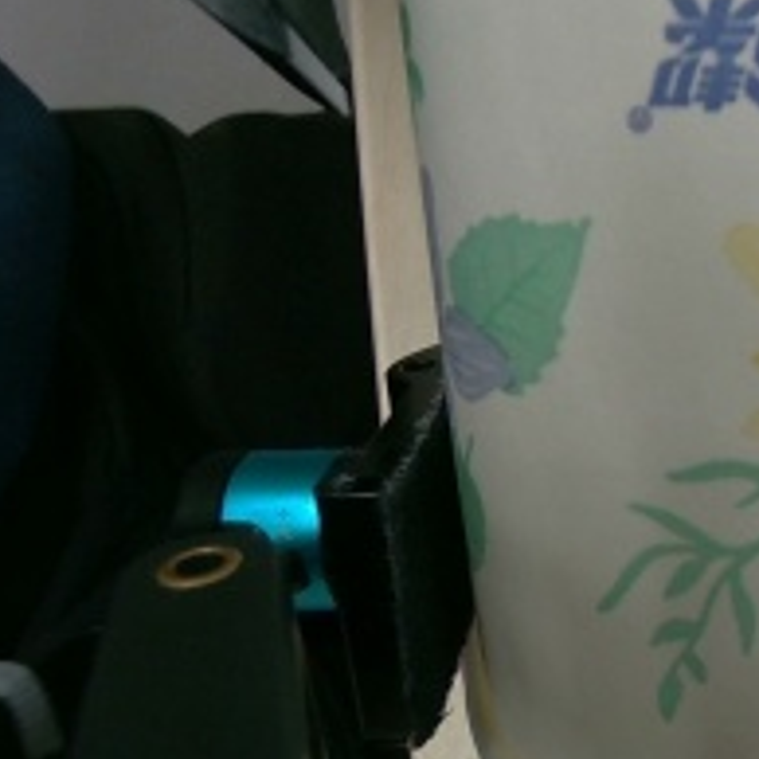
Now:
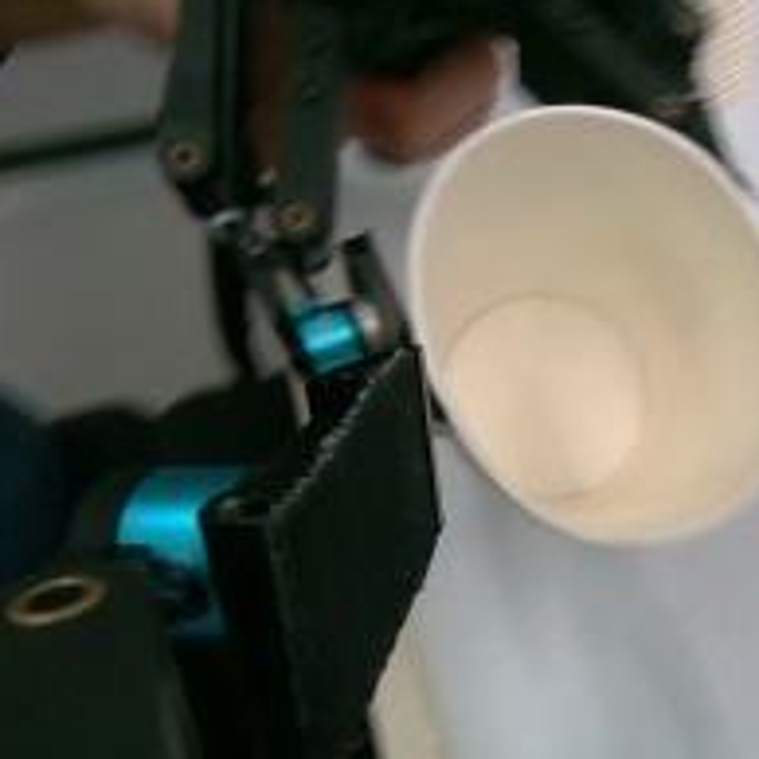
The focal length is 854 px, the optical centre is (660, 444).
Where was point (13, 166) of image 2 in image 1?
out of view
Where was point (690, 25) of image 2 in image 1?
out of view
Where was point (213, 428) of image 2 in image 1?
[255, 170]
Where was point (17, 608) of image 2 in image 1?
on the gripper
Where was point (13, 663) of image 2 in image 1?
on the gripper
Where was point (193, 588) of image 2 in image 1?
on the gripper
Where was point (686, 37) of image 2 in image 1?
out of view
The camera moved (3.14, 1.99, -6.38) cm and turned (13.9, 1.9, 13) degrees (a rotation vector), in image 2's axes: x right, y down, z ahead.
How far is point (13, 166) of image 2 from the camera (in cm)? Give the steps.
In image 1: out of view, so can't triangulate
Depth ≈ 121.9 cm
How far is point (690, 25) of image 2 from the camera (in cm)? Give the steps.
In image 1: out of view, so can't triangulate
Depth ≈ 18.6 cm
